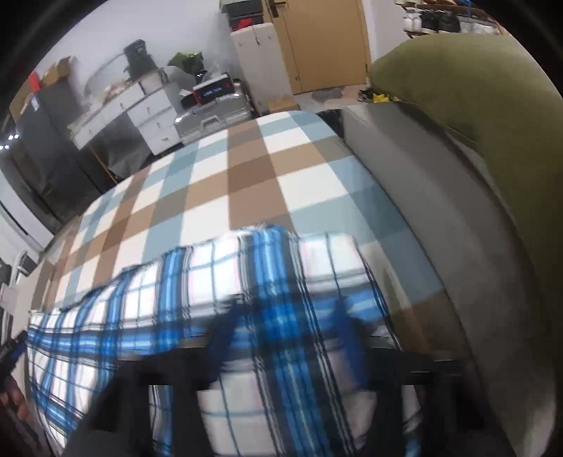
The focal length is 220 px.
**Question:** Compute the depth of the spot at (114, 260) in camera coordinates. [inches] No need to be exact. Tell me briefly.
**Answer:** Looking through the camera, the spot at (114, 260) is about 9 in away.

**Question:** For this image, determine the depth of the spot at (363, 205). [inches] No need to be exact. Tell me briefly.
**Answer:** The depth of the spot at (363, 205) is 8 in.

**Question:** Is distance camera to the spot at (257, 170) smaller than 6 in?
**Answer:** no

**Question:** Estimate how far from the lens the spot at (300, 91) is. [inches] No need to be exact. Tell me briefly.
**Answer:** From where the picture was taken, the spot at (300, 91) is about 60 in away.

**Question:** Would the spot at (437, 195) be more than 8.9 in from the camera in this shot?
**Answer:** no

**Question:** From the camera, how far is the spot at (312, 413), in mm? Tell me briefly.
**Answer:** The spot at (312, 413) lies at roughly 84 mm from the camera.

